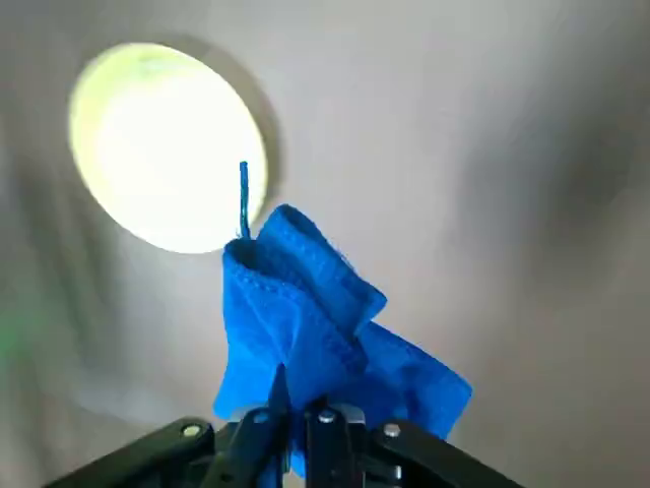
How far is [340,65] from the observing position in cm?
30.9

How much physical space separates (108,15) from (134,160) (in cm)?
11.9

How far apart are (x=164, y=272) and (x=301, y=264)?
0.335 metres

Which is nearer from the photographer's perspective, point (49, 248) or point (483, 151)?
point (483, 151)

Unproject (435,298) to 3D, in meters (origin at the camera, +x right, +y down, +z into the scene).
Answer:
(0.106, 0.051, 0.382)

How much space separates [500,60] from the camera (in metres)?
0.287

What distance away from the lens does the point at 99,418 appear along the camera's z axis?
22.37 inches

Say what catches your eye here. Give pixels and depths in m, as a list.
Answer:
- crumpled blue cloth (306, 316): 0.132 m

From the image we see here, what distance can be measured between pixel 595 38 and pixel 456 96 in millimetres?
96

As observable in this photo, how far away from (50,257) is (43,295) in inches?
2.45

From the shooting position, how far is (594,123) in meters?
0.294

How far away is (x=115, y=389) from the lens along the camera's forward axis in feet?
1.748

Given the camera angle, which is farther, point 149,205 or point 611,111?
point 149,205

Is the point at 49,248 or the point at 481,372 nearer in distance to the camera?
the point at 481,372

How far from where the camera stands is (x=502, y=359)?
0.398m

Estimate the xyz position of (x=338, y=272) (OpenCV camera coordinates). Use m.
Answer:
(0.004, 0.010, 0.140)

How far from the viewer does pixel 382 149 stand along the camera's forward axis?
33.1cm

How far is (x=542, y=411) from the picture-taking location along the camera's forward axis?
41.6 cm
